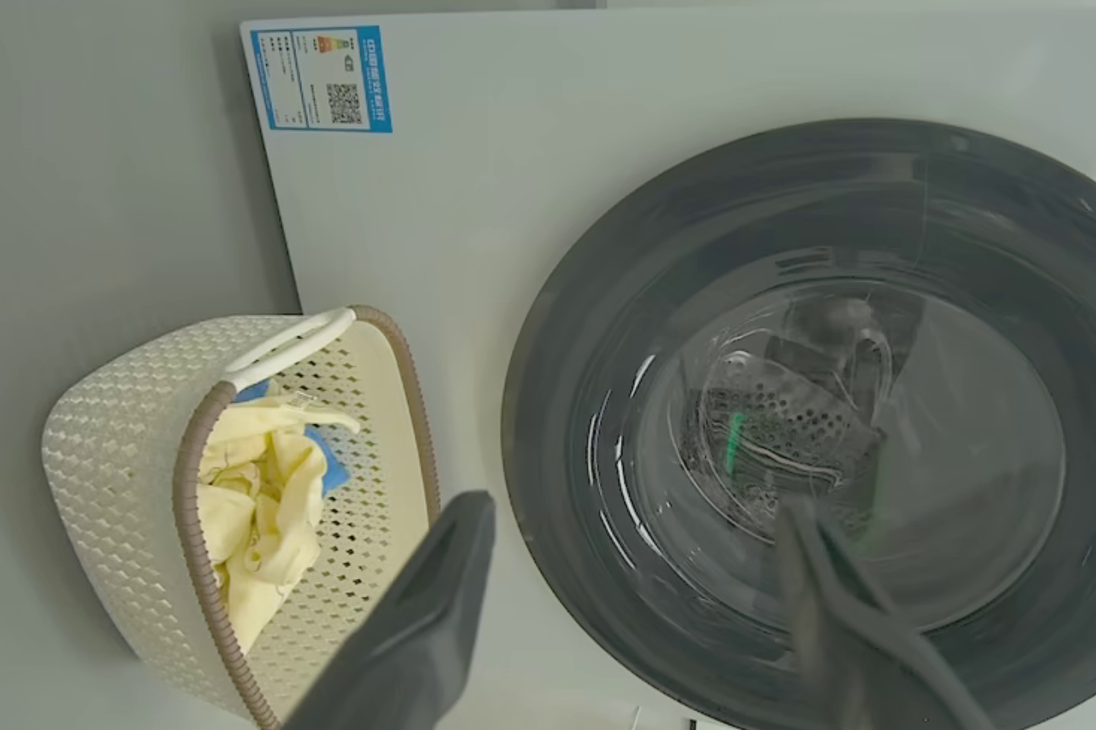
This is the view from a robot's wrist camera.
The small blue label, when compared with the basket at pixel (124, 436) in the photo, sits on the right.
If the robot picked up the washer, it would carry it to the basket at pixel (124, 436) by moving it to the left in the frame.
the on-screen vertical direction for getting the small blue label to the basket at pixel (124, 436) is down
